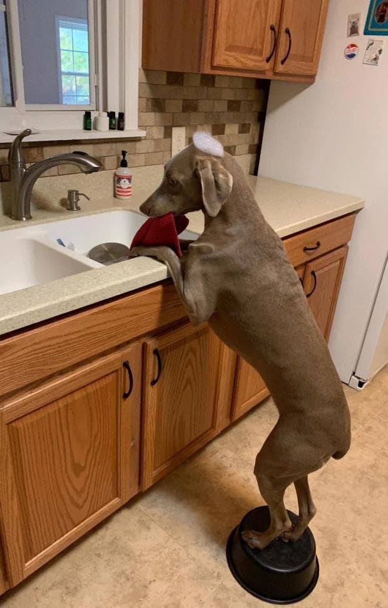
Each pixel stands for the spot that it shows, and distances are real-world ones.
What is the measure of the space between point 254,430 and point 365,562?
662 millimetres

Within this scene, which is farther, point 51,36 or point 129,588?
point 51,36

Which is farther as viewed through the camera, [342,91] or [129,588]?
[342,91]

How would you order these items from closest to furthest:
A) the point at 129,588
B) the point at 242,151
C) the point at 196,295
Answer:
1. the point at 196,295
2. the point at 129,588
3. the point at 242,151

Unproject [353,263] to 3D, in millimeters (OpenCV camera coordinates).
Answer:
(741, -190, 2199)

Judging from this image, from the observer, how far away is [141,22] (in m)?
1.71

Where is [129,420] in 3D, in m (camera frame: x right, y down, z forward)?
(-0.18, 0.33, 1.36)

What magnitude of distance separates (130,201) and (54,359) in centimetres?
92

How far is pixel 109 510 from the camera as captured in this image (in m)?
1.44

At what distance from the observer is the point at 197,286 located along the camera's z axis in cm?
114

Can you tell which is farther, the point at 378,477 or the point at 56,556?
the point at 378,477

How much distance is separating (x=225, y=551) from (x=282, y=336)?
0.81 m

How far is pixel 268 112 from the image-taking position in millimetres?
2307

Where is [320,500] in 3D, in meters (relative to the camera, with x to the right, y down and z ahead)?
(0.46, 0.72, 1.74)

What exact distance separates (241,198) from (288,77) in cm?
112

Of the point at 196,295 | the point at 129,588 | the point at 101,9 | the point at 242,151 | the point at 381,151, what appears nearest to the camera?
the point at 196,295

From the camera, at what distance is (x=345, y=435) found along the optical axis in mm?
1210

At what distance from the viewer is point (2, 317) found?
3.00ft

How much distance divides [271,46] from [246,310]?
1.20 m

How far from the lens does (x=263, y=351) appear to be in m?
1.17

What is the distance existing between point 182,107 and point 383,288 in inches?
46.6

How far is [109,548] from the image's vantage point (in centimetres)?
150

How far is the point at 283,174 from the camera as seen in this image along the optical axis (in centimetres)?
232
